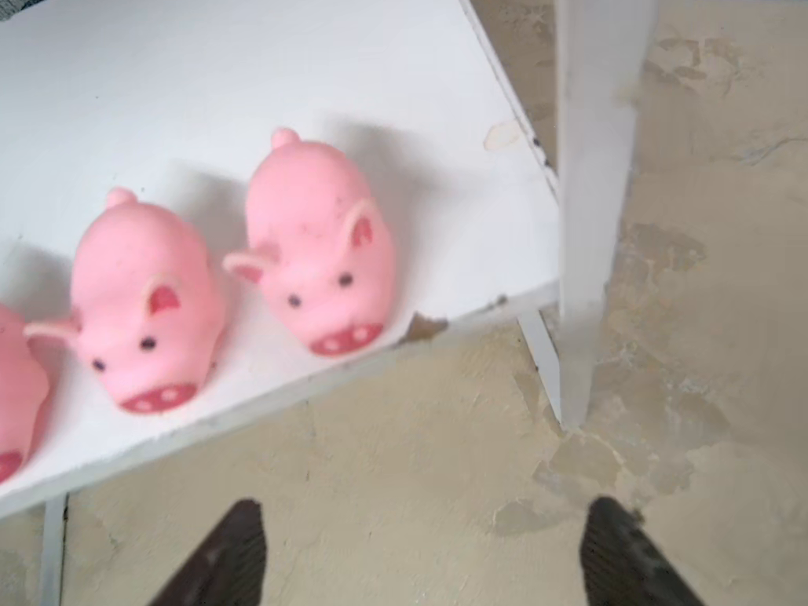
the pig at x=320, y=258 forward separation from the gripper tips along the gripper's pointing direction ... 1.3 inches
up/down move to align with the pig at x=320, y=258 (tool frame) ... 1.4 inches up
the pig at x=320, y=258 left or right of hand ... left
